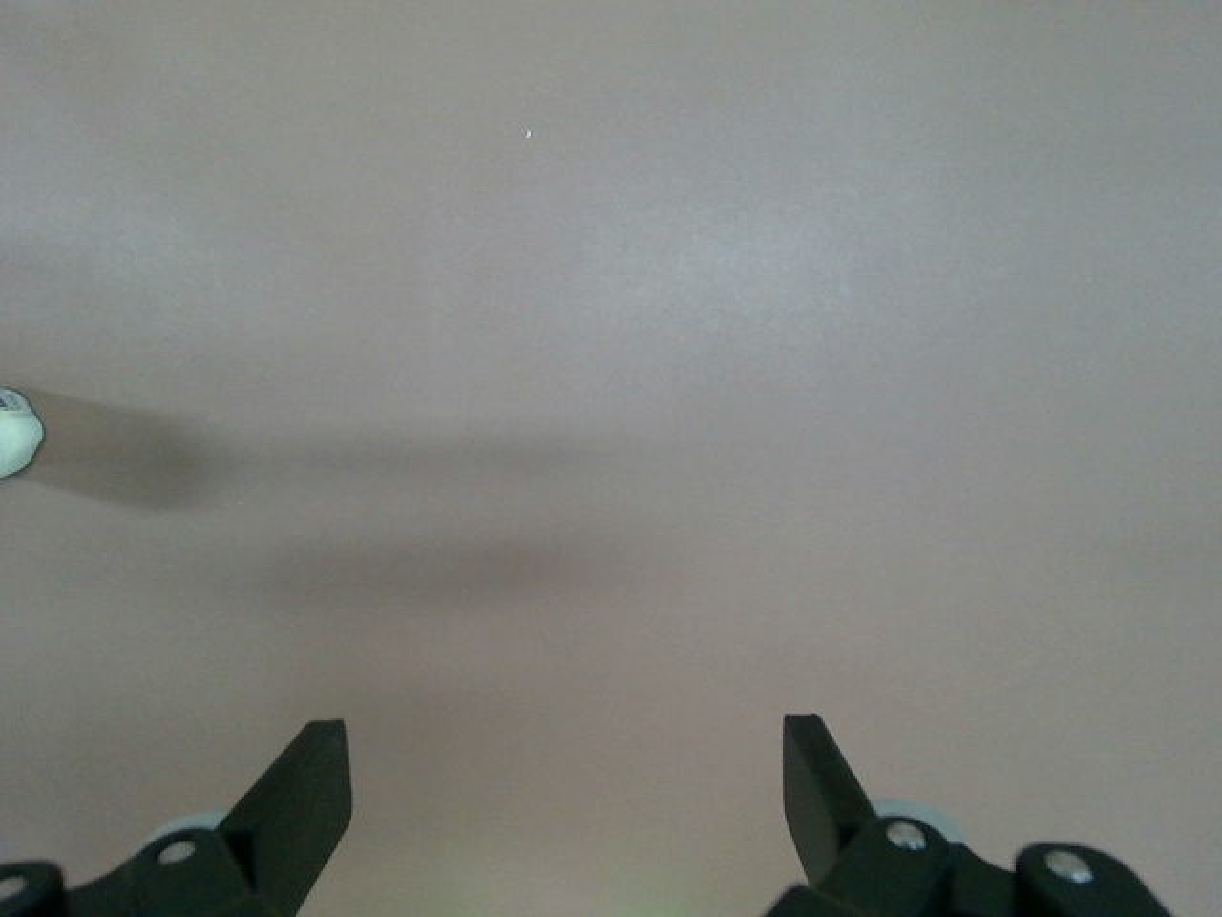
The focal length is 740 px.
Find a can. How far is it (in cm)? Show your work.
Pixel: (12, 434)
Endpoints: (22, 394), (22, 470)
Apparent span = 470 - 394 = 76 px
Physical span ≈ 6.0 cm
Depth = focal length * physical span / apparent span = 740 * 6.0 / 76 = 58.4 cm
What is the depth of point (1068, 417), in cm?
59.4
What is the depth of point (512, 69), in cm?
54.9
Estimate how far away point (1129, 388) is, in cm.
59.1
